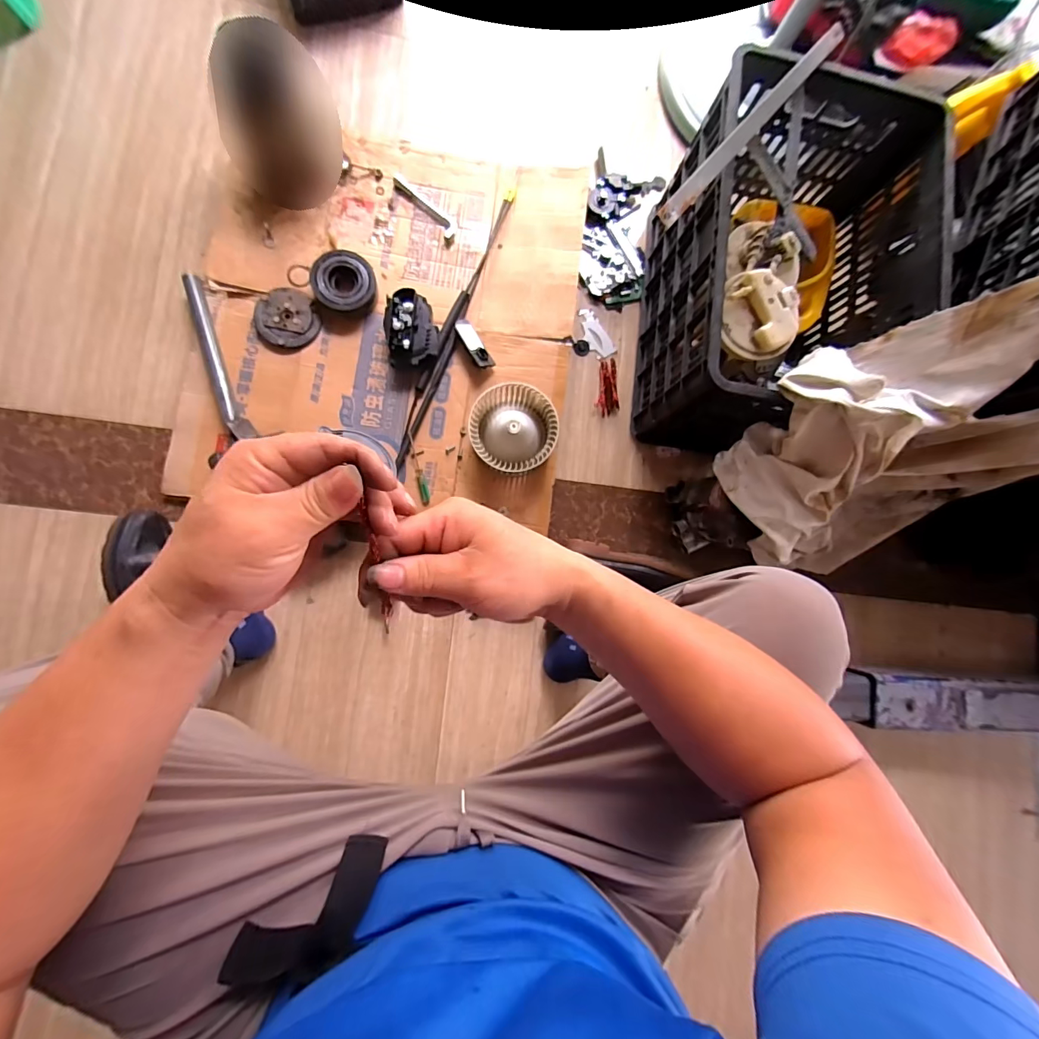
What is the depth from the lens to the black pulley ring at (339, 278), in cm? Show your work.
Opposite edges: (309, 282), (376, 282)
True size across the line of sight ≈ 11.6 cm
Size in the image = 376 − 309 = 67 px
Focal length ≈ 440 px
Distance from the camera = focal length × true size ÷ size in the image = 440 × 11.6 ÷ 67 = 76.2 cm
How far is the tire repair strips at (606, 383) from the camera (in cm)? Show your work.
Opposite edges: (604, 358), (608, 416)
True size across the line of sight ≈ 11.1 cm
Size in the image = √((608 − 604)² + (416 − 358)²) = 58 px
Distance from the camera = focal length × true size ÷ size in the image = 440 × 11.1 ÷ 58 = 84.2 cm
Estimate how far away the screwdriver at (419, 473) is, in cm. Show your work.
Opposite edges: (412, 439), (427, 506)
True size across the line of sight ≈ 11.7 cm
Size in the image = √((427 − 412)² + (506 − 439)²) = 69 px
Distance from the camera = focal length × true size ÷ size in the image = 440 × 11.7 ÷ 69 = 74.6 cm
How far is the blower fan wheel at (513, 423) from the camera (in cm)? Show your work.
Opposite edges: (513, 382), (513, 475)
True size across the line of sight ≈ 15.4 cm
Size in the image = 475 − 382 = 93 px
Distance from the camera = focal length × true size ÷ size in the image = 440 × 15.4 ÷ 93 = 72.9 cm
